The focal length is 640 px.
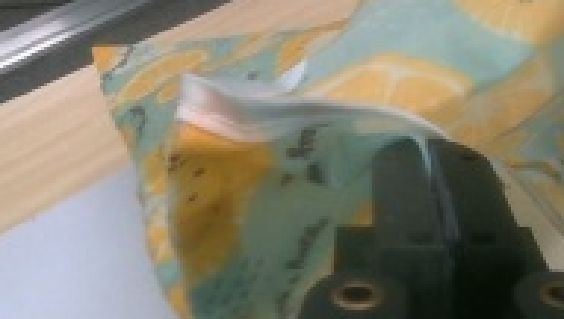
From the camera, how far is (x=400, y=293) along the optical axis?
70mm

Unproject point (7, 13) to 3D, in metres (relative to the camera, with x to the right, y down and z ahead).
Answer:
(-0.544, -0.294, 1.360)

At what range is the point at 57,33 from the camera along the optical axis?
4.418 ft

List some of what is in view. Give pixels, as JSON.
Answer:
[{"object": "white-hemmed cloth", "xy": [329, 113]}]

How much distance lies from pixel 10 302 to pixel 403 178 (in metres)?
0.343

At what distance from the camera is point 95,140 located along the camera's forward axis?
473 mm

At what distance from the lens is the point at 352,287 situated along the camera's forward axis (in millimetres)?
72

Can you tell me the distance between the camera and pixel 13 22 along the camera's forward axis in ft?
4.433

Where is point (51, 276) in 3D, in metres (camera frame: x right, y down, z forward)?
(-0.133, 0.068, 0.396)

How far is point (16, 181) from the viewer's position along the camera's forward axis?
0.449 m

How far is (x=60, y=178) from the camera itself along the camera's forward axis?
454 mm

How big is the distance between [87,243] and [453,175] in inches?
13.61

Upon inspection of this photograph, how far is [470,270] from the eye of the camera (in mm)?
77
